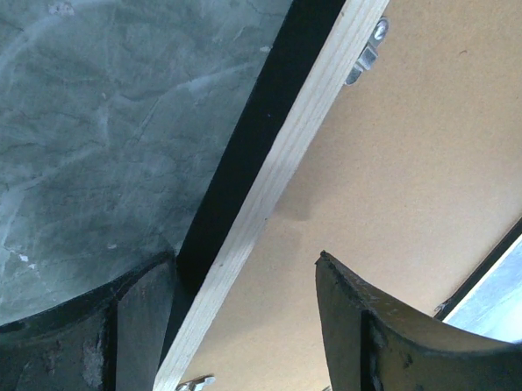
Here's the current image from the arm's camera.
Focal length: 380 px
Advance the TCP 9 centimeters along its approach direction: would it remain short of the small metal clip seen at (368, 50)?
nope
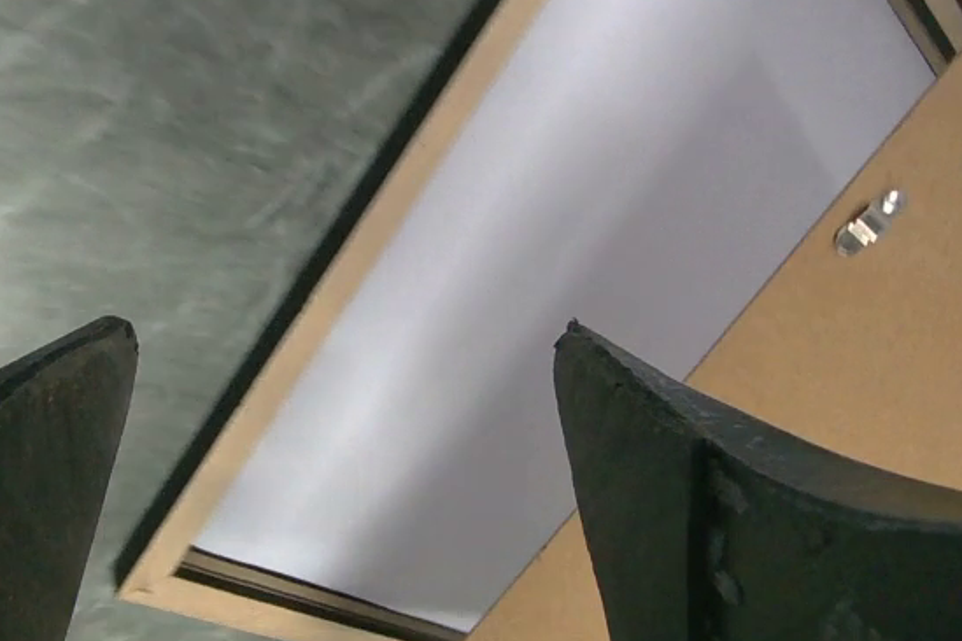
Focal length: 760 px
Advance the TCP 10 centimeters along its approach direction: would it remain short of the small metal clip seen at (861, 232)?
nope
